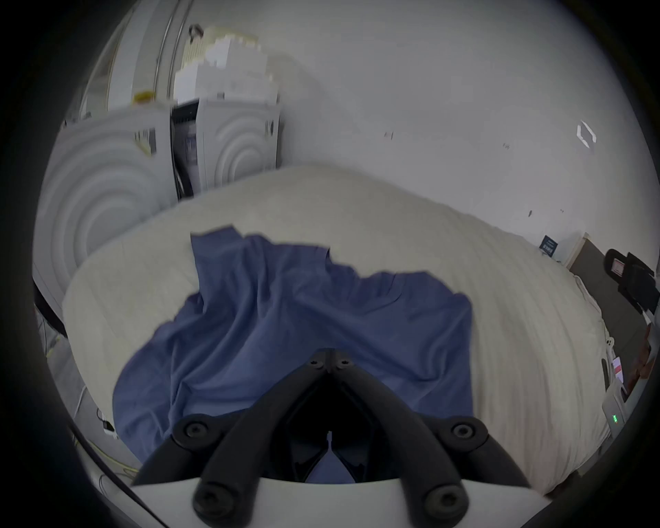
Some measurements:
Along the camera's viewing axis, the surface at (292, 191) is 21.9 inches out.
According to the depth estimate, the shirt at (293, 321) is 8.4 inches from the camera.
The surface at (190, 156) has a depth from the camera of 19.4 inches.
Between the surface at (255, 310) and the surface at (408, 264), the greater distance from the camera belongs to the surface at (408, 264).
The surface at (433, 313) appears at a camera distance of 9.7 inches.
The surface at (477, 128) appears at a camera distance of 25.3 inches.
